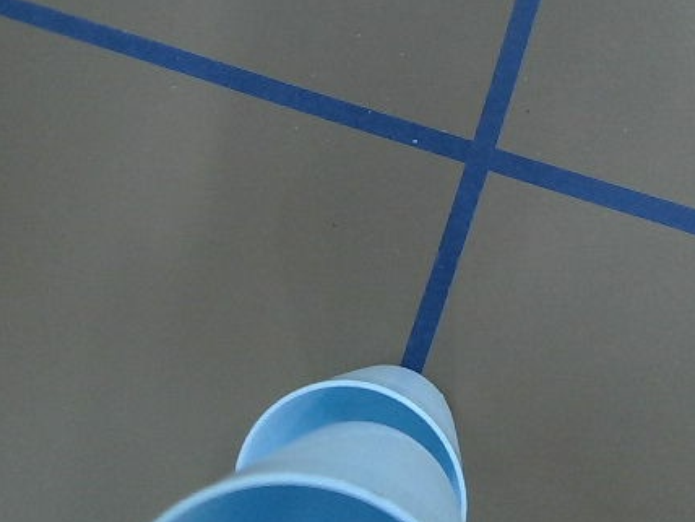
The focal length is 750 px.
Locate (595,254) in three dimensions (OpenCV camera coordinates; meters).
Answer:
(0.103, -0.003, 0.304)

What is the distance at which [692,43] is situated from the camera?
291 millimetres

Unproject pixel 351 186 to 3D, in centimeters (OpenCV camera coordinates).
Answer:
(0.2, -3.3, 32.5)

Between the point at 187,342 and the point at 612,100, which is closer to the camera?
the point at 612,100

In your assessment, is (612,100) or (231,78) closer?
(612,100)

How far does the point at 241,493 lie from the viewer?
0.670 feet

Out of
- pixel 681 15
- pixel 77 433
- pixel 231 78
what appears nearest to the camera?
pixel 681 15

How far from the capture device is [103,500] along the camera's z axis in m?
0.36

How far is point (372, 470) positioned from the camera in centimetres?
17.9

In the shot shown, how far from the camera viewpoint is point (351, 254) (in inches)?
12.86

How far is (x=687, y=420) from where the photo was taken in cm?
29.9

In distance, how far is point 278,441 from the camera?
26.8 centimetres

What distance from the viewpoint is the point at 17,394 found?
0.37 metres

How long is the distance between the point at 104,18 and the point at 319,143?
11.6 cm

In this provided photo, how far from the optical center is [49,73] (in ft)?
1.17

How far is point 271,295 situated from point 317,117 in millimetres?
80

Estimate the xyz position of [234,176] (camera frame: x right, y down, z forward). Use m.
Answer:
(-0.050, -0.038, 0.337)

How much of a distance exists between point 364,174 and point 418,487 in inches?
6.58

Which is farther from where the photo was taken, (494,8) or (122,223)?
(122,223)

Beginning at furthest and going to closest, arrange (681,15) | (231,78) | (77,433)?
(77,433)
(231,78)
(681,15)

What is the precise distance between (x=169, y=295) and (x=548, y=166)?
0.18 m

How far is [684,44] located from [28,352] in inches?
12.62

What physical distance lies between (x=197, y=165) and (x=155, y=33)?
2.48 inches
